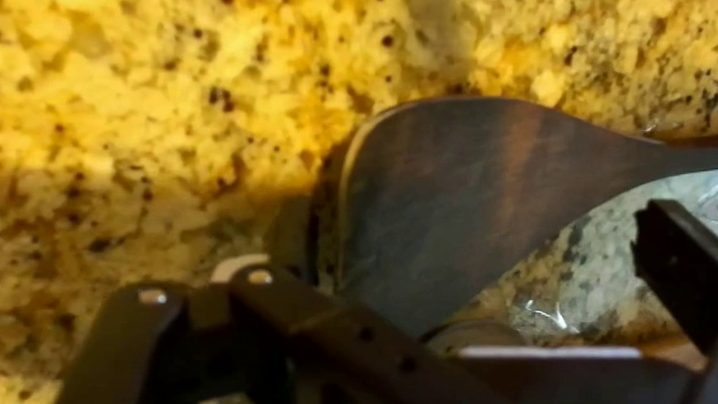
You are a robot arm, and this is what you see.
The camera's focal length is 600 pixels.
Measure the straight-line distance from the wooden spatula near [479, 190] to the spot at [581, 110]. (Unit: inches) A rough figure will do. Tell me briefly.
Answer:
2 inches or so.
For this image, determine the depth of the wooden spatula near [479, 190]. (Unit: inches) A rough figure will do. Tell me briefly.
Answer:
Depth: 7 inches.
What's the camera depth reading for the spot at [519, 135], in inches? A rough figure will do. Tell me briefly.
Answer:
The camera is 7 inches from the spot at [519, 135].
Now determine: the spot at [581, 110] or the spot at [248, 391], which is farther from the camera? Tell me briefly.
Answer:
The spot at [581, 110], by depth.
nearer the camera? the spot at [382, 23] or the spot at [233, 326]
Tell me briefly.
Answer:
The spot at [233, 326] sits closer.
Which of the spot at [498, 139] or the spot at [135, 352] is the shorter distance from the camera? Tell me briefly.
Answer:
The spot at [135, 352] is closer.
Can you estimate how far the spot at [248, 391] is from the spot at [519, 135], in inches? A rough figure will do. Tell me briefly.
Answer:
5 inches or so.
